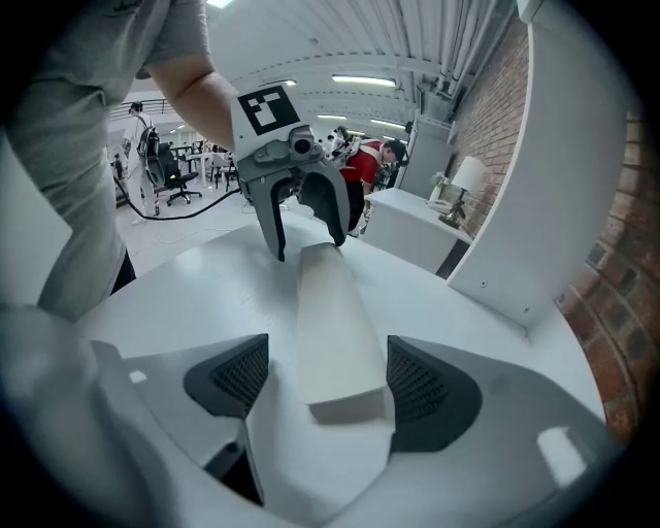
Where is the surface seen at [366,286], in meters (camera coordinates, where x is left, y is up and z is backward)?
(-0.049, -0.034, -0.201)

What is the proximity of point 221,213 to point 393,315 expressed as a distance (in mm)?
2531

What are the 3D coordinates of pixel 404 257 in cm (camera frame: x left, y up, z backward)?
(-41.7, 1.9, -81.3)

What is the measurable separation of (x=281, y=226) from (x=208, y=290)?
0.11 m

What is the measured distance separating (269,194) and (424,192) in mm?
2232

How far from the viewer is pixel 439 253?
2.328 feet

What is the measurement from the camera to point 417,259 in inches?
30.83

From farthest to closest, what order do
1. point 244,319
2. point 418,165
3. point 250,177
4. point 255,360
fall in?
point 418,165
point 250,177
point 244,319
point 255,360

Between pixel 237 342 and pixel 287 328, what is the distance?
0.07 meters

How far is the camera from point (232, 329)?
0.12 metres

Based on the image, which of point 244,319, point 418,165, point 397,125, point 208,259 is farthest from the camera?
point 397,125

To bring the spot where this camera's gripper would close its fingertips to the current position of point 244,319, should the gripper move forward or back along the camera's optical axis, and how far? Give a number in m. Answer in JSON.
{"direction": "forward", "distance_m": 0.024}

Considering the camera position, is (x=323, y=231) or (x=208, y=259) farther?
(x=323, y=231)

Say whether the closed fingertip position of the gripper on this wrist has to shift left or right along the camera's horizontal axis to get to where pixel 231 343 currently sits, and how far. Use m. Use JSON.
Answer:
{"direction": "left", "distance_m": 0.044}

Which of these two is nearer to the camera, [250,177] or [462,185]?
[250,177]

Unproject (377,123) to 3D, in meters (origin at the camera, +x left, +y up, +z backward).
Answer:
(-1.260, 3.594, -3.168)

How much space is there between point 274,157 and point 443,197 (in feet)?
5.98

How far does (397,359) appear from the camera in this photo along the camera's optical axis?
7.4 centimetres

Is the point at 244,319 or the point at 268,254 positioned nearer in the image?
the point at 244,319

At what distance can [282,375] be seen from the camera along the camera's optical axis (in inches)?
3.94

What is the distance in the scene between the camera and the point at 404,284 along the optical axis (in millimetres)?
220

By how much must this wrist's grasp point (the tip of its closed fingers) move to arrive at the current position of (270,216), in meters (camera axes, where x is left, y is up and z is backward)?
(0.058, 0.103, -0.056)

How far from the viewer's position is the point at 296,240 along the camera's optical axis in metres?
0.26

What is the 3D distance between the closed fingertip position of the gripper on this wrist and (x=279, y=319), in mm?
52

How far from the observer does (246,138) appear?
0.12 meters

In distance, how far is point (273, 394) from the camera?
88mm

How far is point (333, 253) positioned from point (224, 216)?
2.38 meters
